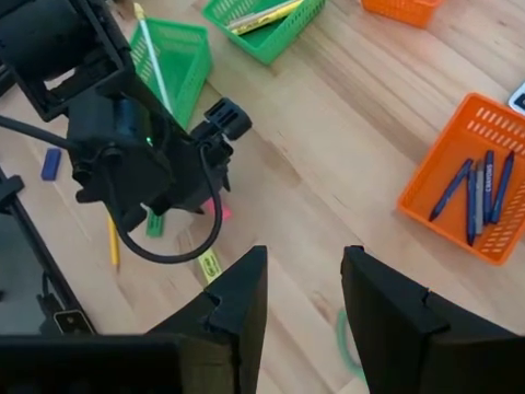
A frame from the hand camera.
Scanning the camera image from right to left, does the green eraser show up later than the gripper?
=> yes
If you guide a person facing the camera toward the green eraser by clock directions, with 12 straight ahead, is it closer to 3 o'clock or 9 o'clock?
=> 3 o'clock
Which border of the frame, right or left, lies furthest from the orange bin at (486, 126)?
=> left
